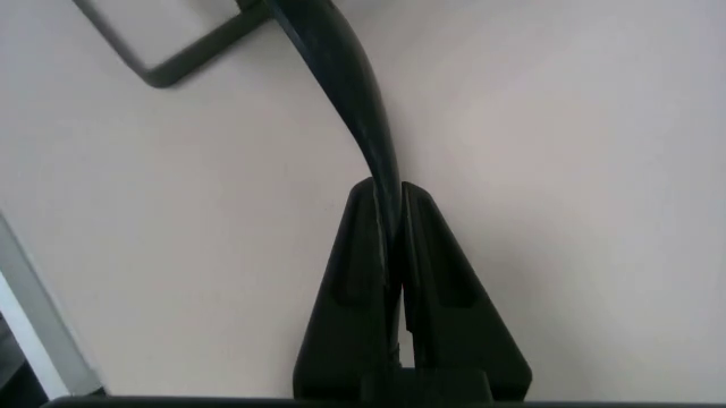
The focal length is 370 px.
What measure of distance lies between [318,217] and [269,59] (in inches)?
2.97

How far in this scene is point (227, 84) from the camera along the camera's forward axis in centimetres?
16.3

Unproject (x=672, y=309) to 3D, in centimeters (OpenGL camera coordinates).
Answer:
(15.3, -5.5, -18.1)

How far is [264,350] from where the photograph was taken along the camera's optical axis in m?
0.145

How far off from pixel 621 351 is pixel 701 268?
0.064m

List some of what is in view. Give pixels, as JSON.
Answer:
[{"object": "curved black spoon", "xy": [345, 84]}]

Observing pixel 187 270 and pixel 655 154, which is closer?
pixel 187 270

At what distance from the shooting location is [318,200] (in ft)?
0.523

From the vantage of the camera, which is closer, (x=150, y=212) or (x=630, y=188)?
(x=150, y=212)

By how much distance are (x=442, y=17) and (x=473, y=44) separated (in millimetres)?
21

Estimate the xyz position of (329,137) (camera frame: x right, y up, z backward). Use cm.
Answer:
(-1.5, 2.8, -16.6)

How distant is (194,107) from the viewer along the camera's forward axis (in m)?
0.159

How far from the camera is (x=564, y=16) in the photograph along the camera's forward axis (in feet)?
0.671

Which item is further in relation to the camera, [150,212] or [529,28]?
[529,28]

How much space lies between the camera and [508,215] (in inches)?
6.88

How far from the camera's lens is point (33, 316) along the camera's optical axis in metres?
0.134

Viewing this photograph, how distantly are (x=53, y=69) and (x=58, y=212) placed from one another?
0.060 meters

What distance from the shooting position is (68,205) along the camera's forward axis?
143mm
